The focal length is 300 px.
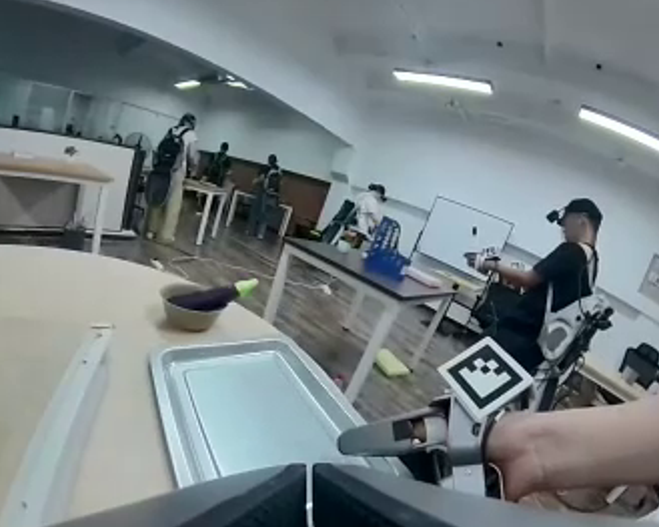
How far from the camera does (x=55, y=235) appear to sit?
2.188 meters

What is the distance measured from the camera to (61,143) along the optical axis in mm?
2105

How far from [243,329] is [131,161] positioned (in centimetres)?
315.3

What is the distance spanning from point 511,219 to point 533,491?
4496 millimetres

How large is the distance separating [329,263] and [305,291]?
1879mm

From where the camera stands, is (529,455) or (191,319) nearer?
(529,455)

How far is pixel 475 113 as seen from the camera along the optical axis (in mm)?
4177

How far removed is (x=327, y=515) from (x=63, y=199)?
325.4 centimetres

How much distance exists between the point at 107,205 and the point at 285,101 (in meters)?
2.660

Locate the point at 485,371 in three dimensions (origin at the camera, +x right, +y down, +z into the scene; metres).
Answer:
(0.147, 0.096, 0.251)

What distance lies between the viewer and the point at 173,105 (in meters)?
4.341

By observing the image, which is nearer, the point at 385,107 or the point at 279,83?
the point at 279,83

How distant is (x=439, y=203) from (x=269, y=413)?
4569 mm

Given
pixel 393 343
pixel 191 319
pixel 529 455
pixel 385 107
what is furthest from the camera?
pixel 385 107

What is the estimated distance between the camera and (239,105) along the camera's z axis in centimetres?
507.7

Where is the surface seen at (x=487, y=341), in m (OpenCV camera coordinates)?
(0.158, 0.073, 0.274)

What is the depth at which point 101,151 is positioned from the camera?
2.444m

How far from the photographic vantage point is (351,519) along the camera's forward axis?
0.069 meters

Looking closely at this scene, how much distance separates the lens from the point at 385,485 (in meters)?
0.075

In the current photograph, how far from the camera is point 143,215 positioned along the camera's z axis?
3.266 m

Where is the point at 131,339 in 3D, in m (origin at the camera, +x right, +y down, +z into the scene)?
(-0.287, 0.102, 0.373)

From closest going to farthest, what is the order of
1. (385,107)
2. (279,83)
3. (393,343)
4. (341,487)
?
(341,487), (393,343), (279,83), (385,107)

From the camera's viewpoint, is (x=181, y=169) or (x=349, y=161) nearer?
(x=181, y=169)
